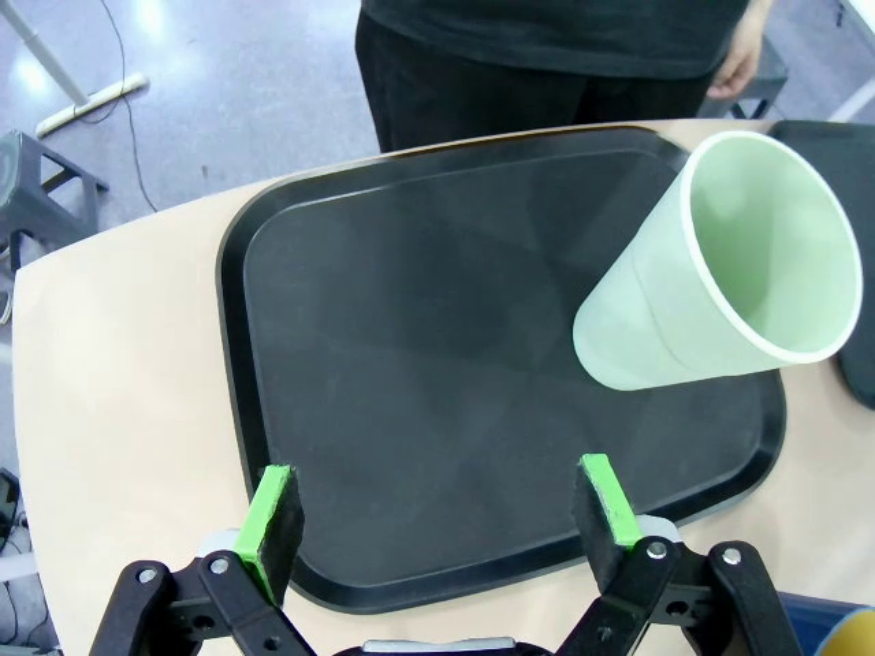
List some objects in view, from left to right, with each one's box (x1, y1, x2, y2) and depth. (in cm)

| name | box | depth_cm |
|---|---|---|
| black tray | [219, 128, 785, 612] | 29.0 |
| light green cup | [573, 131, 863, 390] | 17.9 |
| gray plastic stool | [697, 38, 789, 119] | 93.7 |

